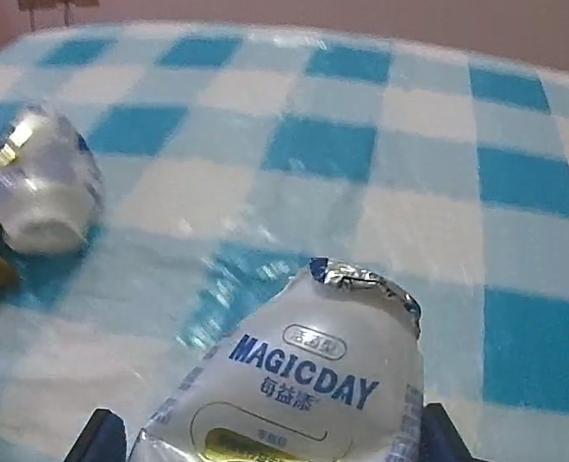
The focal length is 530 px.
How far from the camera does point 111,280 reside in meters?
0.216

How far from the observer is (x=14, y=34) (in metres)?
1.648

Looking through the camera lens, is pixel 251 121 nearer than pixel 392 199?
No

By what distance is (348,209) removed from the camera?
24.6 cm

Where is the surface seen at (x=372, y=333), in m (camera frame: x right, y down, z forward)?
(0.020, 0.023, 0.117)

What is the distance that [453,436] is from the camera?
9.9 cm

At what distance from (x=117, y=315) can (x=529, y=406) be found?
0.161m

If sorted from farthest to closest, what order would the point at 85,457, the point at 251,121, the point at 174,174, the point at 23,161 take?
the point at 251,121 → the point at 174,174 → the point at 23,161 → the point at 85,457

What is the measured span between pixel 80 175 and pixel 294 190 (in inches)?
4.11

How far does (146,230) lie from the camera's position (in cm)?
23.8

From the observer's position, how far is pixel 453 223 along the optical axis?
0.783ft

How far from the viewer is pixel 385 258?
0.222 meters

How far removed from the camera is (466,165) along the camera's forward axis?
0.272 metres

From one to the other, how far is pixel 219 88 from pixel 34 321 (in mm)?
200

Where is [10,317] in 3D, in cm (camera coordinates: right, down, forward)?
(-11.6, 3.5, 20.1)

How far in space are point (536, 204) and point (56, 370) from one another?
0.234 metres

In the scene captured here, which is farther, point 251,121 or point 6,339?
point 251,121
